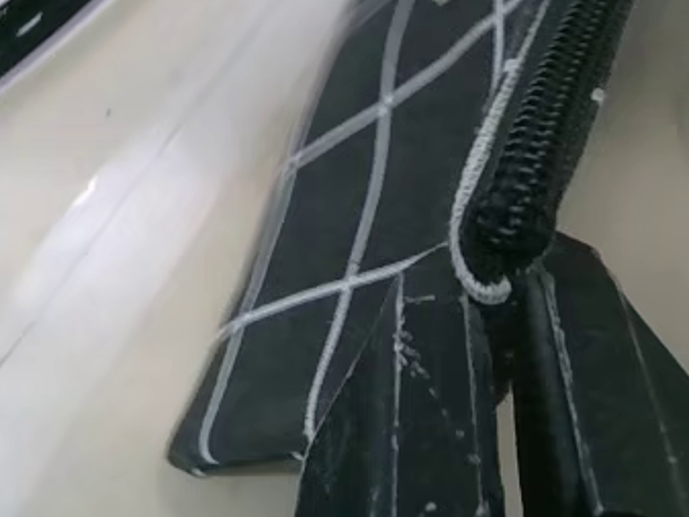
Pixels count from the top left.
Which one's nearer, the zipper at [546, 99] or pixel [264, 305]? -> The zipper at [546, 99].
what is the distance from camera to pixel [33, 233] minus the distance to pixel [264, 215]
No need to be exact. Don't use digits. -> Five centimetres.
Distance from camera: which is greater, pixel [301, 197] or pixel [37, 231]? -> Pixel [37, 231].
